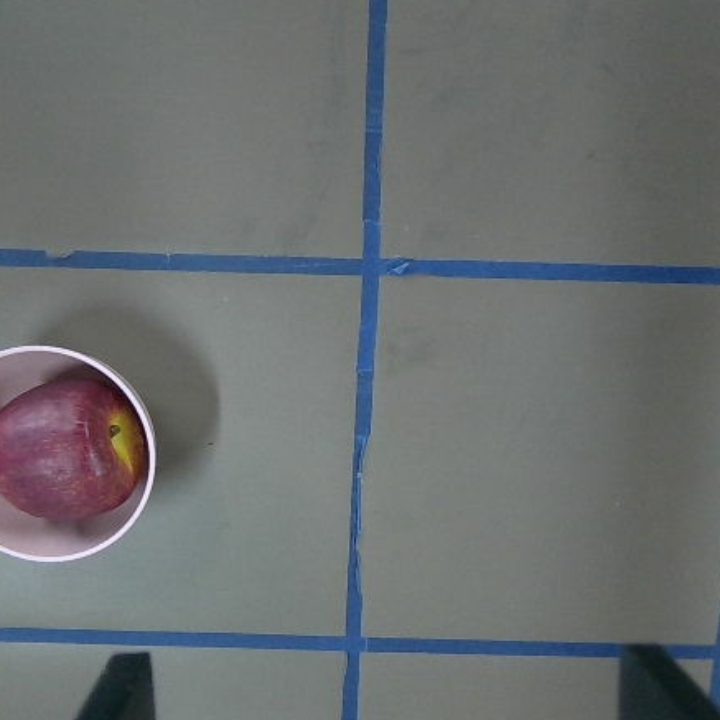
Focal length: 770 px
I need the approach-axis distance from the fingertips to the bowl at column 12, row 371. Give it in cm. 27.8 centimetres
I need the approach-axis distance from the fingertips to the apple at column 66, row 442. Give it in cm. 24.6 centimetres
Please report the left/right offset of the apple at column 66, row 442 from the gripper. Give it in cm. 15.1 centimetres left
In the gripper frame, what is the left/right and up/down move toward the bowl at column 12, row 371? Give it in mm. 192 millimetres left; 40 millimetres up
